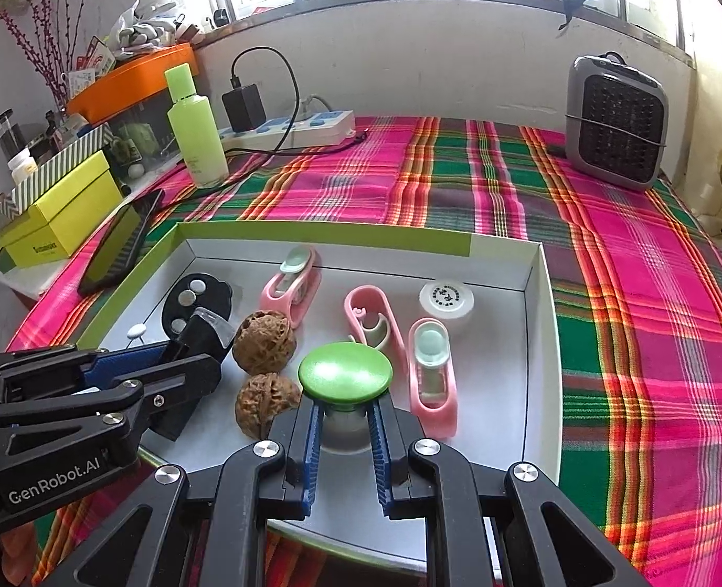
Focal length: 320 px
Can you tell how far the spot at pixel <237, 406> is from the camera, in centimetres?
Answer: Approximately 12.0 cm.
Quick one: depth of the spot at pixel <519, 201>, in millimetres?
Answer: Approximately 236 mm.
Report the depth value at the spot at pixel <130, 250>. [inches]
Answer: Approximately 9.9 in.
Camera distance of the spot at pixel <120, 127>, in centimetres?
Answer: Approximately 40.4 cm.
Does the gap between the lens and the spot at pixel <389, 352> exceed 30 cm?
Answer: Nope.
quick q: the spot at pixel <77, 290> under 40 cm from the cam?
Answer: Yep.
